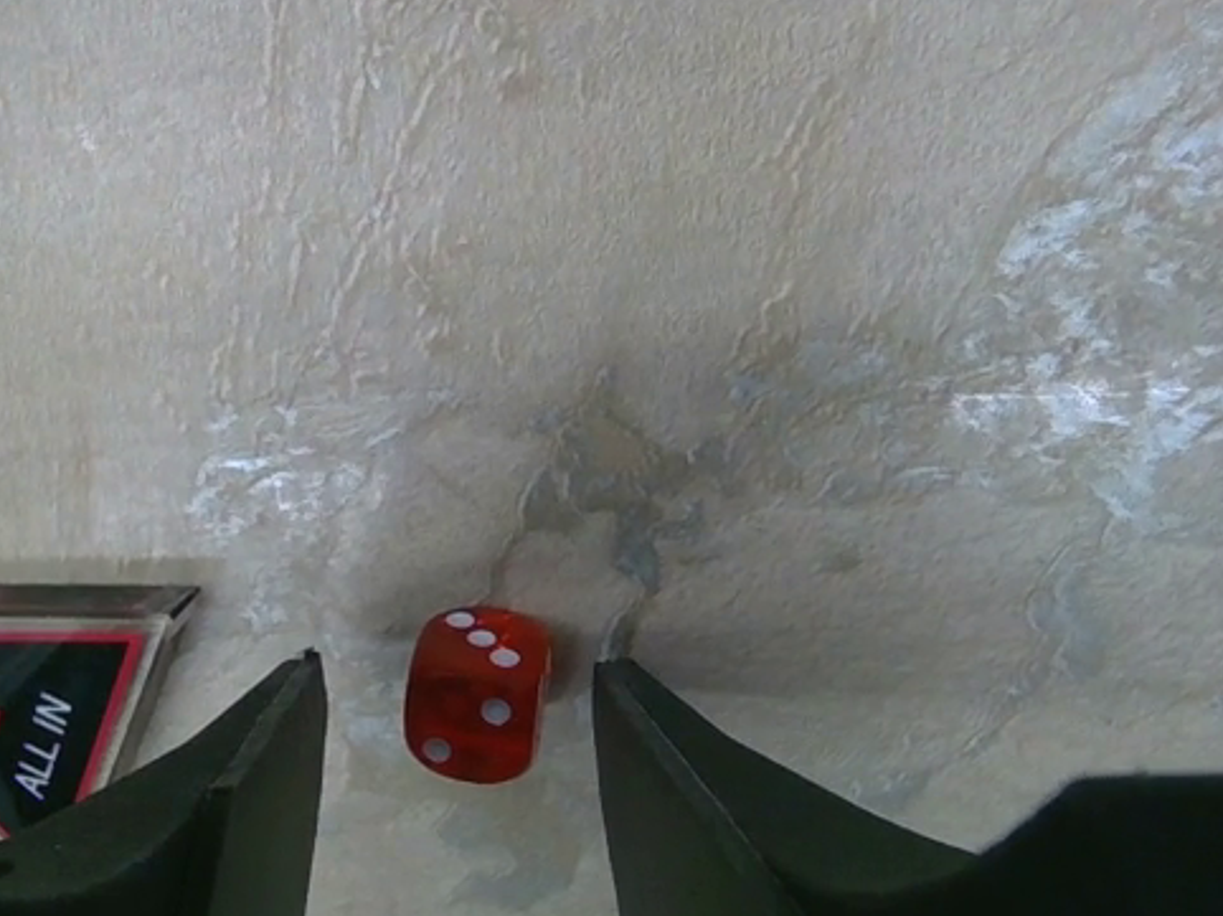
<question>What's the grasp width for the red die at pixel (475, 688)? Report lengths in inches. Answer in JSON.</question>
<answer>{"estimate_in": 0.7}</answer>
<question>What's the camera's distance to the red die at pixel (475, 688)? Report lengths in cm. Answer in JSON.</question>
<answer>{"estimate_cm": 14.3}</answer>
